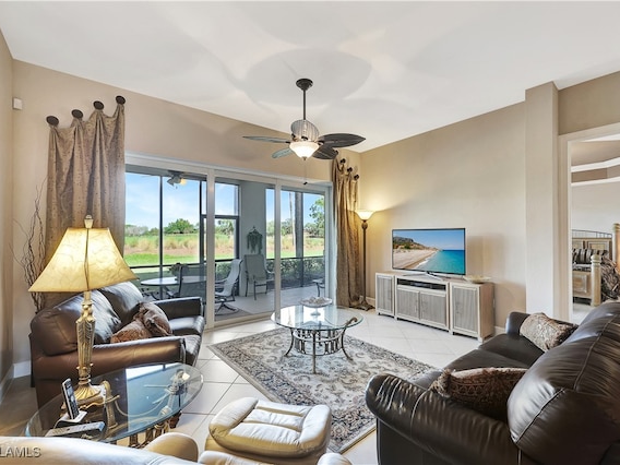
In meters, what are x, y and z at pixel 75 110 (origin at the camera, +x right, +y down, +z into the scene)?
(-2.40, -1.25, 3.04)

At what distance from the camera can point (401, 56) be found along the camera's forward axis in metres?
2.66

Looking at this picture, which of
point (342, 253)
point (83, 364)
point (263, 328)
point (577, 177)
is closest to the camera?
point (83, 364)

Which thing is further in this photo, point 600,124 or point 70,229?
point 600,124

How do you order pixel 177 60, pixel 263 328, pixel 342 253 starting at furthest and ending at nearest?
pixel 342 253 > pixel 263 328 > pixel 177 60

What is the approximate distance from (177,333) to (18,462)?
86.8 inches

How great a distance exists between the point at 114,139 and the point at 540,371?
3.98 metres

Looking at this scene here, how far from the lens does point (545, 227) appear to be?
3103 mm

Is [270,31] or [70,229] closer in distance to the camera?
[70,229]

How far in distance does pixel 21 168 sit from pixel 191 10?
2.27 m

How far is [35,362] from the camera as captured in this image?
6.13ft

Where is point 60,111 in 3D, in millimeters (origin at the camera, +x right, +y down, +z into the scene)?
(-2545, -1231, 3024)

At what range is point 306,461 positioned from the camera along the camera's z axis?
1.31 meters

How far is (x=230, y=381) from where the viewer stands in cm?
267

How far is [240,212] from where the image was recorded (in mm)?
4510

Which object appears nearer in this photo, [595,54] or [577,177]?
[595,54]

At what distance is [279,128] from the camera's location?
14.7 ft

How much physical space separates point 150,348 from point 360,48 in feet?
9.50

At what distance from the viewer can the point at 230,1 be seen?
208 cm

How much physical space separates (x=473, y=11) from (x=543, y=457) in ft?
8.80

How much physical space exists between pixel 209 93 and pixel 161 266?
2.26 metres

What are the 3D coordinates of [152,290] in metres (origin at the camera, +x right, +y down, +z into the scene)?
(-2.04, 0.76, 3.81)

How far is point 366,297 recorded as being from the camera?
18.1ft
